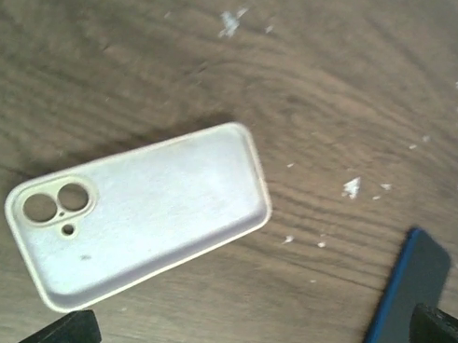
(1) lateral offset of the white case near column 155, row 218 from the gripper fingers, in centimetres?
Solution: Left: 6.2 centimeters
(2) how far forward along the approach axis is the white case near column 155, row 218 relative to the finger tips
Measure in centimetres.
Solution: Approximately 13.3 centimeters
